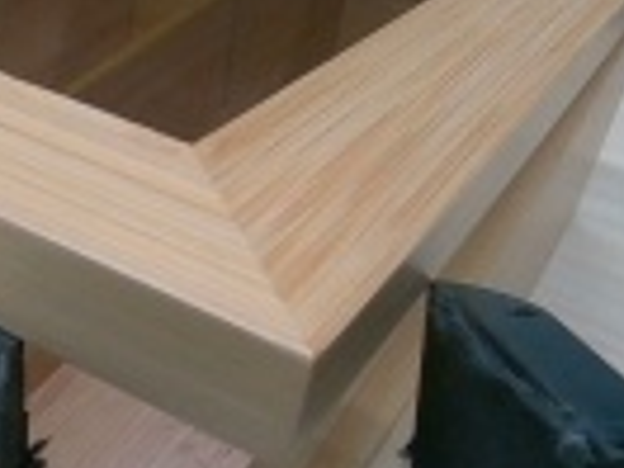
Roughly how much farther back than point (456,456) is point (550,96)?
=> It's 0.059 m deeper.
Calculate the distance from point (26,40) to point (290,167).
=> ~0.205 m
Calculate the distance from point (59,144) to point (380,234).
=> Best guess: 0.030 m.
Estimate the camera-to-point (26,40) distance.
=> 0.281 m, roughly.
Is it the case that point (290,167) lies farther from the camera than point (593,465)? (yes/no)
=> Yes
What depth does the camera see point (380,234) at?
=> Around 0.092 m.
